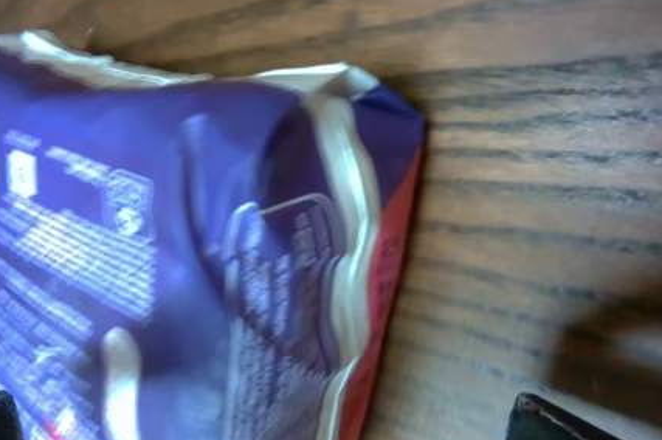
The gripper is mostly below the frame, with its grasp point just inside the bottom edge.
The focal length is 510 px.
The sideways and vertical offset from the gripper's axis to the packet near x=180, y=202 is 1 centimeter left and 4 centimeters up.
